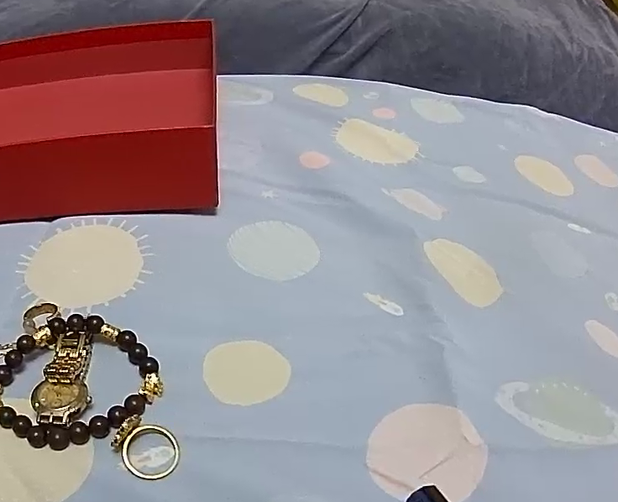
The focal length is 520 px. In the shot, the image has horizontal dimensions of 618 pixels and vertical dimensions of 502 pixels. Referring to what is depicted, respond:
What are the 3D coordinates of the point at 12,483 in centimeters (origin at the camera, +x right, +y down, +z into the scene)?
(-10.2, 8.0, 14.5)

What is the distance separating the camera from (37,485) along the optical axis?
0.482 ft

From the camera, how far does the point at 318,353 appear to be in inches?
8.41

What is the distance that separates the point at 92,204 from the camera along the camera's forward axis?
10.34 inches

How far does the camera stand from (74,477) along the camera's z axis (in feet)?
0.501

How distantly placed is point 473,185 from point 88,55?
0.345 meters

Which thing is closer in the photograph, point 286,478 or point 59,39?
point 286,478

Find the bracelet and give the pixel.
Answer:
[70, 385]

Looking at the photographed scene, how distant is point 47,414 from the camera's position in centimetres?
16.5

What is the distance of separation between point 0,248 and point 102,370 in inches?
4.32

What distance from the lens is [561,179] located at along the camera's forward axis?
1.257 feet

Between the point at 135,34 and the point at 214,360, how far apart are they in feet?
1.132

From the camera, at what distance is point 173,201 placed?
270mm

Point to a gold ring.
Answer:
[150,451]

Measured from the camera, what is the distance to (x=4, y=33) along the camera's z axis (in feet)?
2.423

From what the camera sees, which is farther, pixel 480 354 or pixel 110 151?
pixel 110 151

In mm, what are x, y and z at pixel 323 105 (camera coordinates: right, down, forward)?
(16, -121, 421)

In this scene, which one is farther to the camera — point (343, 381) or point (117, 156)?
point (117, 156)

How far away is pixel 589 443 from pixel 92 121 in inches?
14.92
